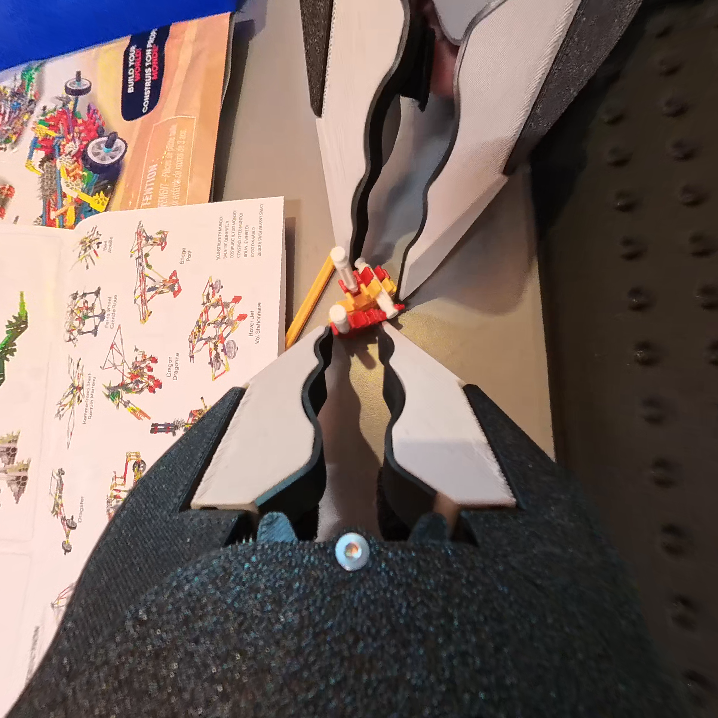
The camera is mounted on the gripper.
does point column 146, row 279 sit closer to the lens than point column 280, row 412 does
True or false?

false

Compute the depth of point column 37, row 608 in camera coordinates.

approximately 0.156 meters

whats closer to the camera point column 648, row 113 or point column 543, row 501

point column 543, row 501

